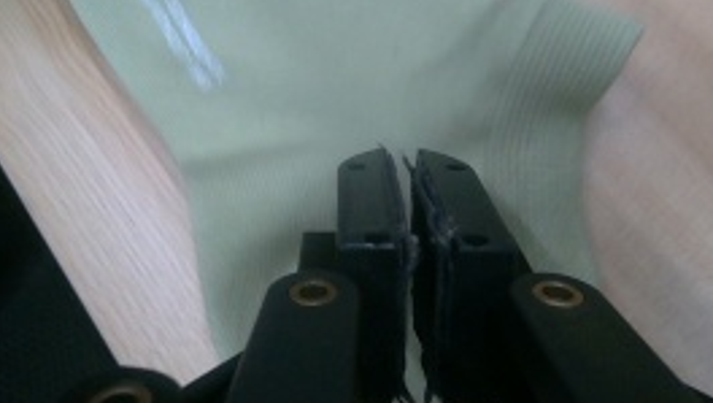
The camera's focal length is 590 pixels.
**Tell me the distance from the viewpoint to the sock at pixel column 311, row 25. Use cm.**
11.6 cm

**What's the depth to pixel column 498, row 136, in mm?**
99 mm

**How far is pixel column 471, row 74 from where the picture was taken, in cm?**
10.2 cm

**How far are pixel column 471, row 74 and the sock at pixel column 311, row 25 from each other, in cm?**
3.5 cm

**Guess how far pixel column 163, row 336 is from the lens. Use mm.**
117 mm

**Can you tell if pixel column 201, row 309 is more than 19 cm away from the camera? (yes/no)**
No

